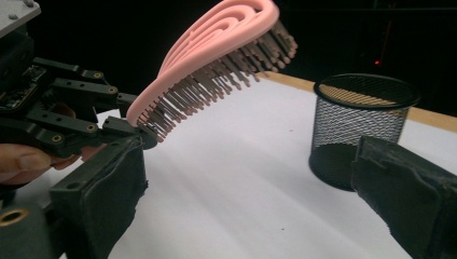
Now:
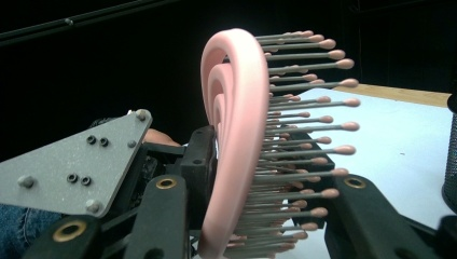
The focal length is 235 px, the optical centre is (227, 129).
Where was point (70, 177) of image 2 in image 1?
out of view
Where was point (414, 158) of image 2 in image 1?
[298, 133]
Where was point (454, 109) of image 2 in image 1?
[316, 91]
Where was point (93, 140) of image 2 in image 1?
moved
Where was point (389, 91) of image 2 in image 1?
[296, 81]
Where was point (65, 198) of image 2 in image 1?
out of view
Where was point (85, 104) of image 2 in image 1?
out of view
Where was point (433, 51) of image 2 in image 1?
[339, 55]
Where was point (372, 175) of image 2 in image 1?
[264, 146]
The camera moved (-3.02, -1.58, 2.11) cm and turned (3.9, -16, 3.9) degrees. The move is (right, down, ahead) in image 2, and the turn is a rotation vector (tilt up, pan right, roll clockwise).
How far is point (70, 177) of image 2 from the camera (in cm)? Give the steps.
Match in image 1: out of view, so can't triangulate
Depth by eye ≈ 11.8 cm
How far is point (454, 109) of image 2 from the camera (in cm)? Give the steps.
Match in image 1: (316, 91)
Lens distortion: small
Without the rotation = (316, 91) rotated by (-3.9, 16, -3.9) degrees = (398, 93)
Parallax in x = 398 − 454 = -56 px
Pixels from centre = 398 − 227 = 171 px
Depth = (focal length × move right − pixels from centre × move ahead) ÷ parallax = (235 × (-3.02) − 171 × 2.11) ÷ (-56) = (-709.7 − 360.81) ÷ (-56) = -1070.51 ÷ (-56) = 19.1 cm
